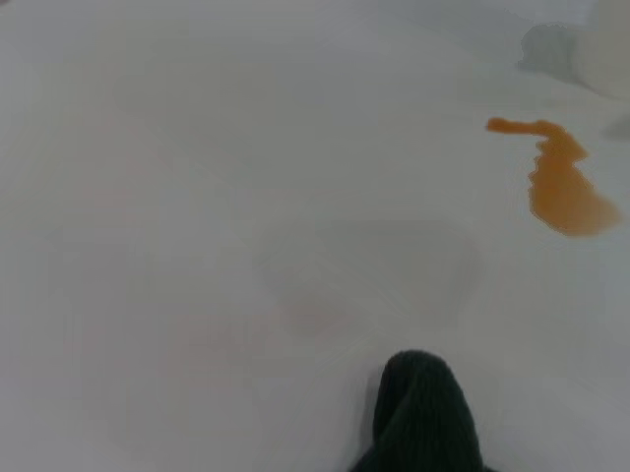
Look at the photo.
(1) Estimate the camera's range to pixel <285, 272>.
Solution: 263 mm.
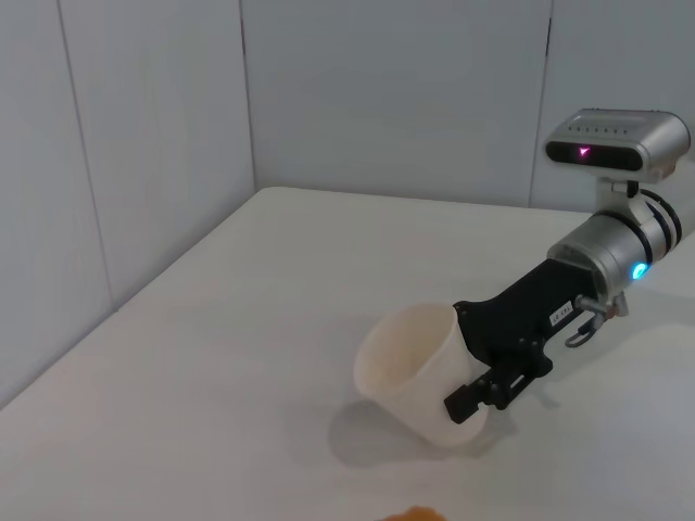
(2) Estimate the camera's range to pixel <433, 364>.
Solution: 423 mm.
